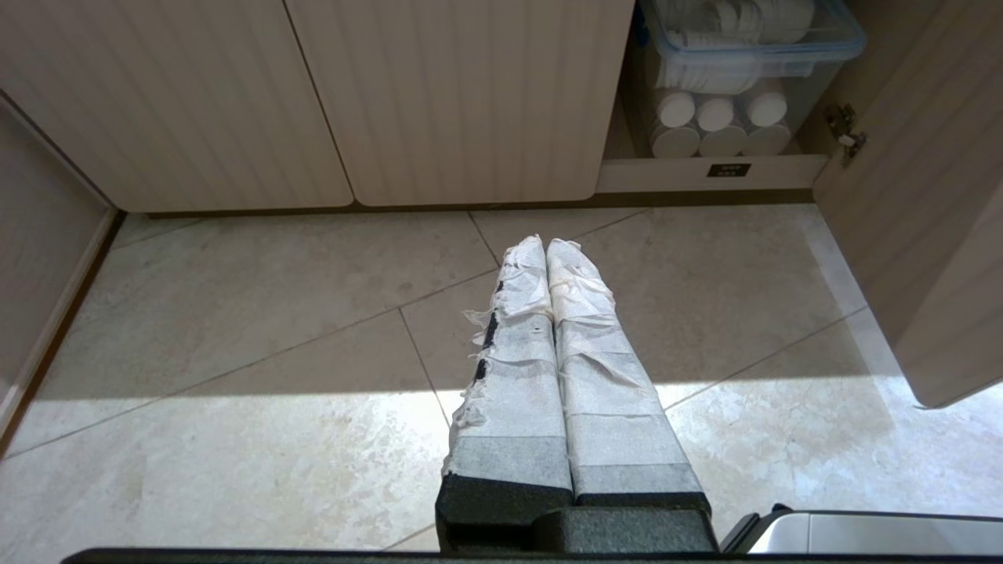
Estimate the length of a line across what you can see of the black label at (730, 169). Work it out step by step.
Actual size ≈ 7.2 cm
Edge pixels: (709, 169), (749, 169)
Apparent size = 749 − 709 = 40 px
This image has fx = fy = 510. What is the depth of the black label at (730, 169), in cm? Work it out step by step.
Depth = focal length × actual size ÷ apparent size = 510 × 7.2 ÷ 40 = 91.8 cm
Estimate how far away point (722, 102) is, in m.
0.834
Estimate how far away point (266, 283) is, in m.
0.901
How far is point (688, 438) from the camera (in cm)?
75.1
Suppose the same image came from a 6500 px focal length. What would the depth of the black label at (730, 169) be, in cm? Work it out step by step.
Depth = focal length × actual size ÷ apparent size = 6500 × 7.2 ÷ 40 = 1170.0 cm
